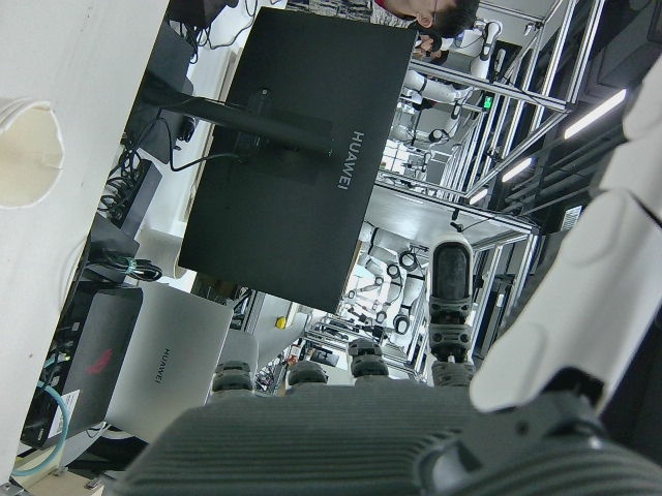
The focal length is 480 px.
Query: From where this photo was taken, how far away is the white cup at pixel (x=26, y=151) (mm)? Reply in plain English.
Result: The white cup at pixel (x=26, y=151) appears at a camera distance of 384 millimeters.
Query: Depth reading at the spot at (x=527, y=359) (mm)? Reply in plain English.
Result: The distance from the camera to the spot at (x=527, y=359) is 91 millimeters.
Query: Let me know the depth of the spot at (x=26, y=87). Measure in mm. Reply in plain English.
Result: The distance from the camera to the spot at (x=26, y=87) comes out to 483 millimeters.
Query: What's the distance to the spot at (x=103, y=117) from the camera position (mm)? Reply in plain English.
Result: Looking through the camera, the spot at (x=103, y=117) is about 613 millimeters away.
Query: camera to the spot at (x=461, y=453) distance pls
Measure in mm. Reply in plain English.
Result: Seen from the camera, the spot at (x=461, y=453) lies at a depth of 92 millimeters.
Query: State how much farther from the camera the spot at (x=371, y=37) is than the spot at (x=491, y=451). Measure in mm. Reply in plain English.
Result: The depth of the spot at (x=371, y=37) minus the depth of the spot at (x=491, y=451) comes out to 775 millimeters.
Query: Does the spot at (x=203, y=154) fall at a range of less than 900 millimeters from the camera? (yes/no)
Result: no
